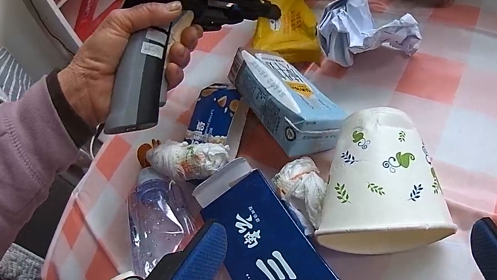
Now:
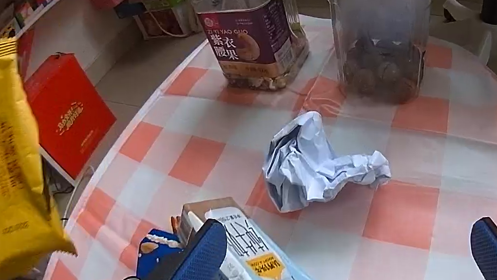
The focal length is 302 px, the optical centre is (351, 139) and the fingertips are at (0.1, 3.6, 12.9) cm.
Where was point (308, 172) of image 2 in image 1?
[353, 30]
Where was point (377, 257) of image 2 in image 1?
[406, 106]
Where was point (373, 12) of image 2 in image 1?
out of view
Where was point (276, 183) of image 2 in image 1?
[326, 34]
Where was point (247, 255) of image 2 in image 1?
[285, 79]
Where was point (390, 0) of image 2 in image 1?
out of view
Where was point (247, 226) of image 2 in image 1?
[289, 68]
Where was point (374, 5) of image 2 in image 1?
out of view
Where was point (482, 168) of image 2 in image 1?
out of view
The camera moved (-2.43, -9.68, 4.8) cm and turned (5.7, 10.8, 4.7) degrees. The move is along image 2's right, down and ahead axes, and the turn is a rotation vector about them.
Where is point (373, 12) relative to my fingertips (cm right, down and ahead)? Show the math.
In image 1: out of view, so can't triangulate
Depth by eye ~ 25.3 cm
Right of the camera ~ 2.0 cm
Down from the camera ~ -11.4 cm
Offset = (right, down, depth) - fingertips = (2.0, -11.4, 25.3) - (0.1, 3.6, 12.9) = (1.9, -15.0, 12.4) cm
Between the fingers? no
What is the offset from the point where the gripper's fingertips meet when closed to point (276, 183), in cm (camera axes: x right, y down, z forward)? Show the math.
In image 1: (326, 34)
Lens distortion: small
With the camera's turn undone = (326, 34) rotated by (-5.7, -10.8, -4.7) degrees = (261, 68)
Parallax in y = 68 - 183 = -115 px
Pixels from centre = 68 - 139 = -71 px
Depth = (focal length * move down - pixels from centre * move ahead) / parallax = (302 * (-9.68) - (-71) * 4.8) / (-115) = (-2923.36 - (-340.8)) / (-115) = -2582.56 / (-115) = 22.5 cm
Right of the camera = (x - centre x) * depth / focal length = (276 - 351) * 22.5 / 302 = -5.6 cm
Down from the camera = (y - centre y) * depth / focal length = (183 - 139) * 22.5 / 302 = 3.3 cm
Offset = (right, down, depth) - fingertips = (-5.6, 3.3, 22.5) - (0.1, 3.6, 12.9) = (-5.7, -0.3, 9.6) cm
Between the fingers? no
